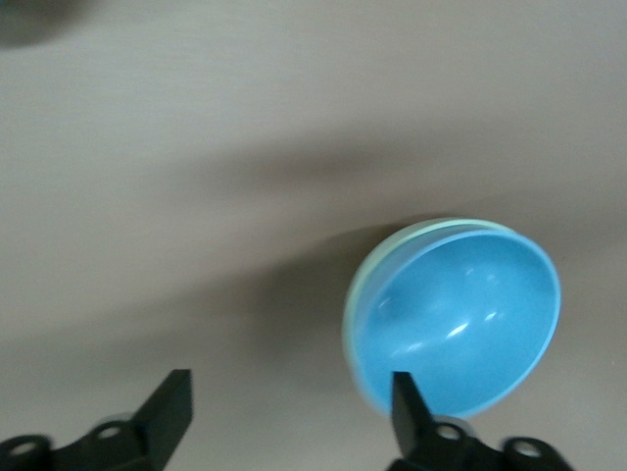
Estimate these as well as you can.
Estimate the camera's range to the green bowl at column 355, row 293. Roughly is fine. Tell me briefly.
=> About 9 inches.
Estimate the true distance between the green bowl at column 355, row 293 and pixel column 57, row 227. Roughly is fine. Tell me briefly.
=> roughly 8 inches
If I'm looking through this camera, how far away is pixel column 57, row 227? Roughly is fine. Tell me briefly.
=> 9 inches.
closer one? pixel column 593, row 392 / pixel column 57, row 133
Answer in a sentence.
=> That's pixel column 57, row 133.
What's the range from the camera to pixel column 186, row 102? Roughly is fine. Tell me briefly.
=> Close to 9 inches.
